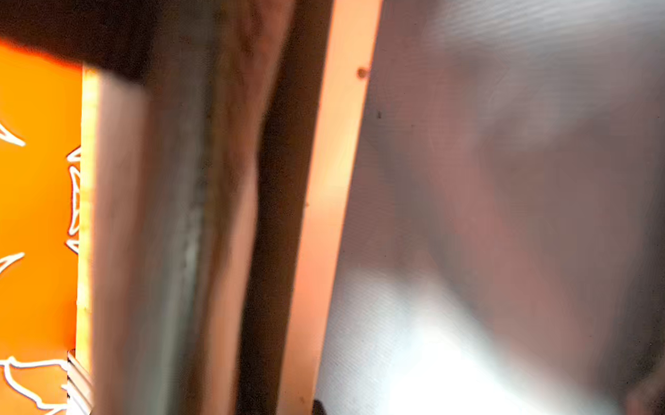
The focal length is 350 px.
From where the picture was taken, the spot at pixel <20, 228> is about 460 mm away.
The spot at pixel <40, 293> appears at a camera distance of 483 mm.
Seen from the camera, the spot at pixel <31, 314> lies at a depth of 475 mm.
